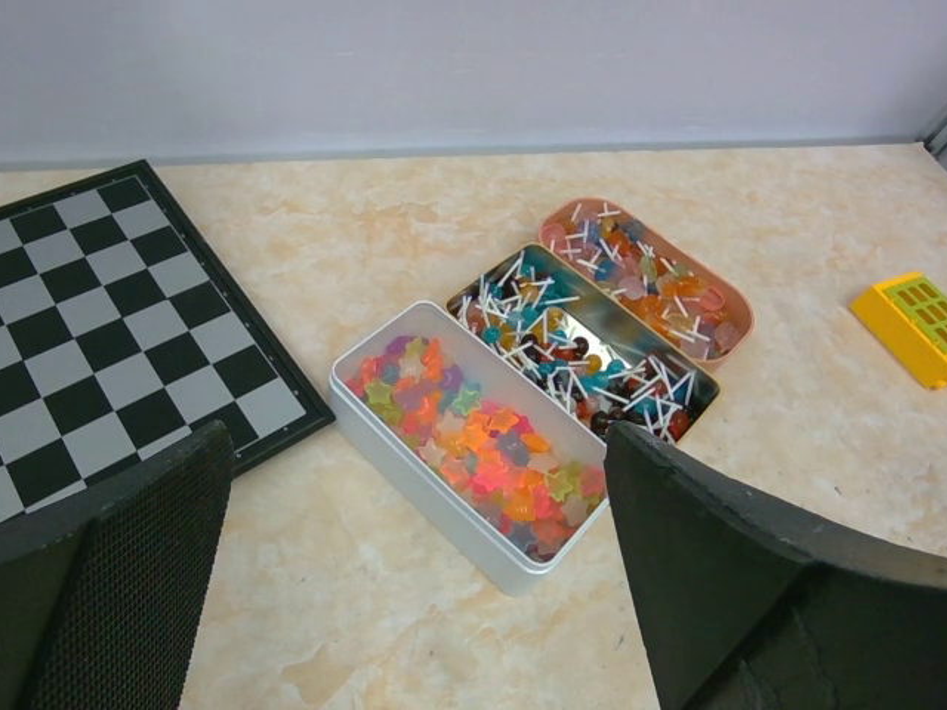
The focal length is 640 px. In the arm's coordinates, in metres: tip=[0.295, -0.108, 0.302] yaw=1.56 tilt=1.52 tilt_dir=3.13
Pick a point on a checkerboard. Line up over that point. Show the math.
Checkerboard: at (14, 348)
Going straight down, the gripper lands at: (364, 680)
Gap right in the image ≈ -0.260 m
Gap up in the image ≈ 0.201 m
Image right, in the arm's axes = (cos(yaw), sin(yaw)) = (cos(1.56), sin(1.56)) = (0.011, 1.000)
Image up, in the arm's axes = (-sin(yaw), cos(yaw)) = (-1.000, 0.011)
Move = gap right × image right + gap up × image up = -0.260 × (0.011, 1.000) + 0.201 × (-1.000, 0.011) = (-0.204, -0.258) m
Goal = tip + move = (0.295, -0.108) + (-0.204, -0.258) = (0.091, -0.366) m
Distance to move = √((-0.204)² + (-0.258)²) = 0.329 m
Lined up before the move (within 0.02 m)? 0.329 ≥ 0.02, so no
